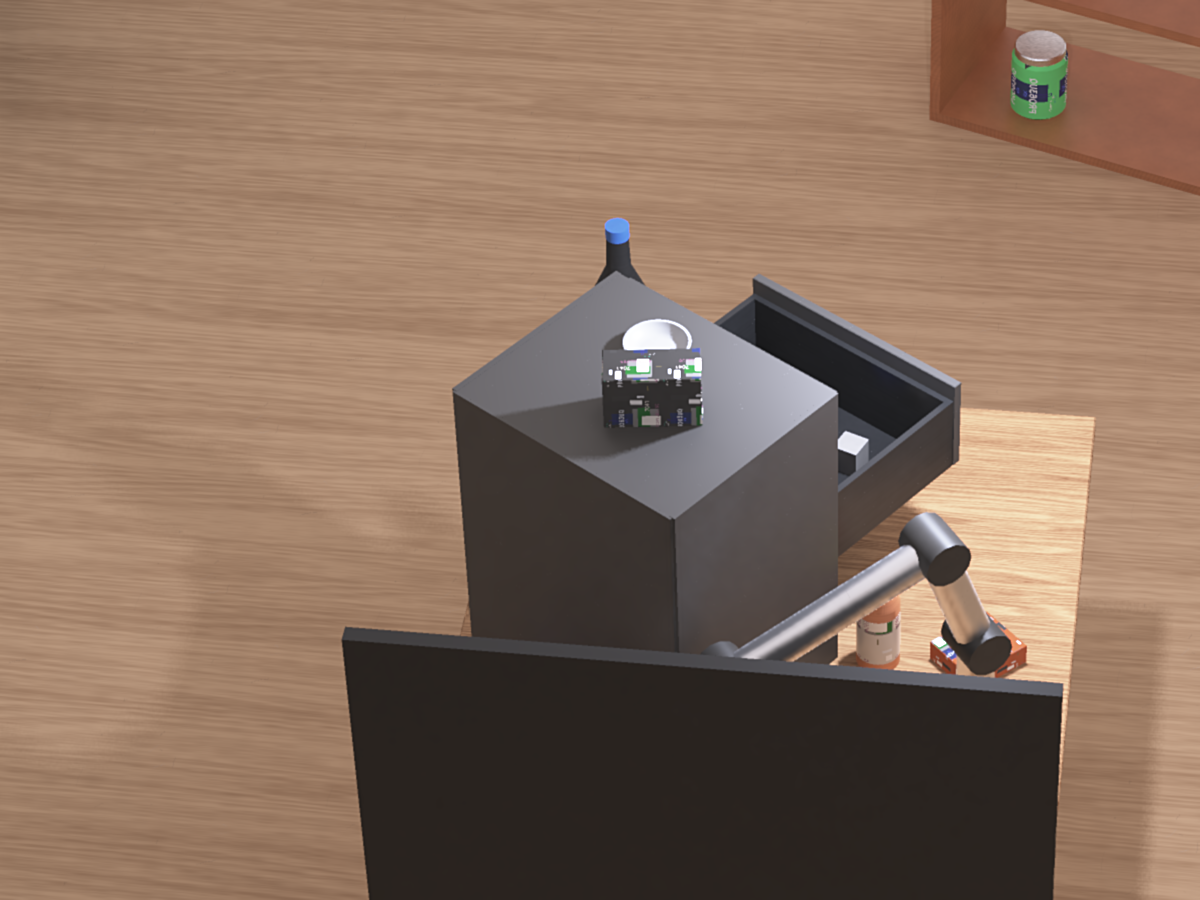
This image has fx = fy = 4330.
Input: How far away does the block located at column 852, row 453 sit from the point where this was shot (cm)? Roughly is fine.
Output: ~523 centimeters
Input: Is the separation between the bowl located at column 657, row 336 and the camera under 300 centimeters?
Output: no
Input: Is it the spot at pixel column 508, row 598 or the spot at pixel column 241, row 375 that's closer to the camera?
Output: the spot at pixel column 508, row 598
